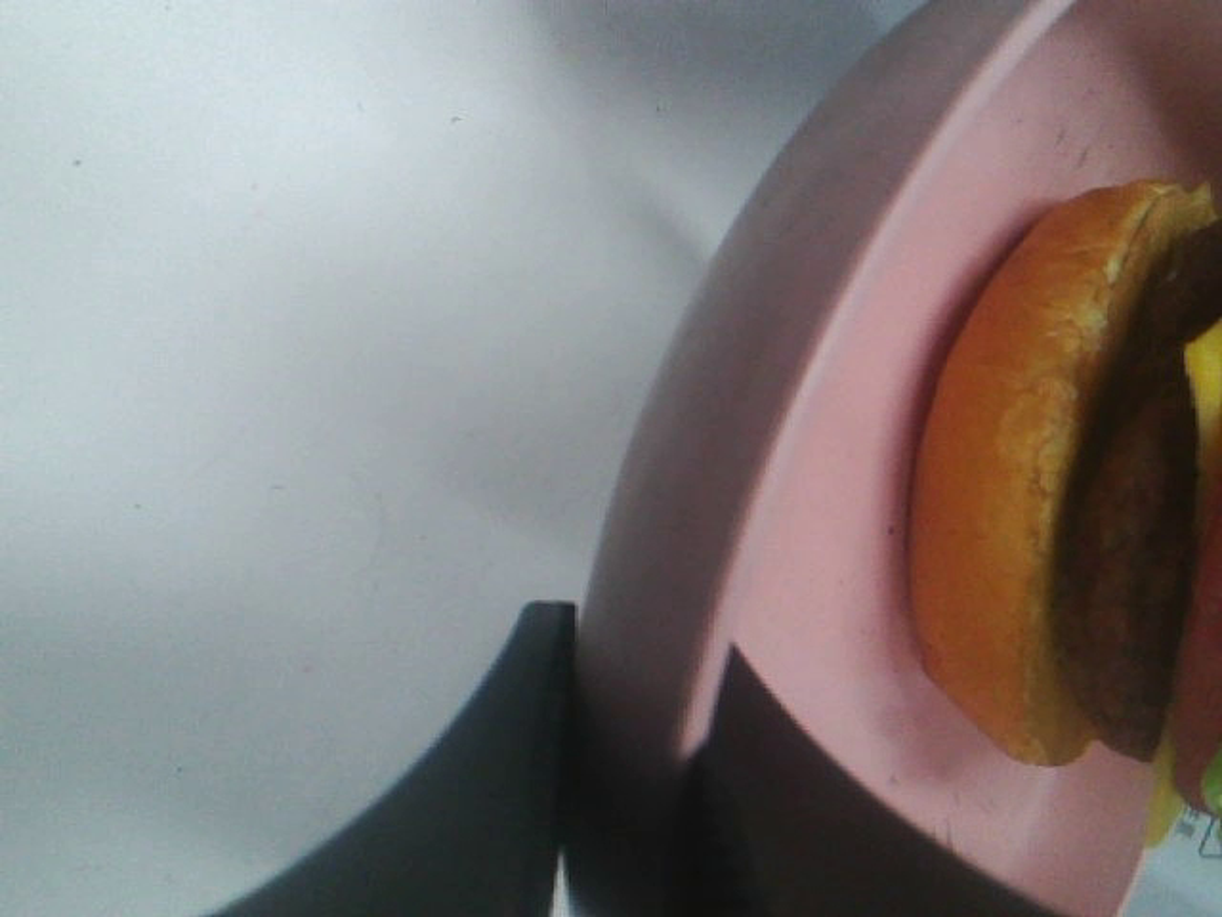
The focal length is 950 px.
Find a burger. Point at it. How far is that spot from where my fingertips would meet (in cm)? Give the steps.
Where the fingertips would meet: at (611, 668), depth ≈ 12.0 cm
Burger: at (1041, 480), depth ≈ 13.0 cm
Ahead = object depth − fingertip depth = 13.0 − 12.0 = 1.0 cm
Right of the fingertips ≈ 5.8 cm
Down from the fingertips ≈ -2.3 cm
Distance = √(ahead² + right² + down²) = √(1.0² + 5.8² + (-2.3)²) = 6.3 cm
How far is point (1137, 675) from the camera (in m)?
0.130
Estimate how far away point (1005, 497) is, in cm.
13.4
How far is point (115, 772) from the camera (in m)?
0.224
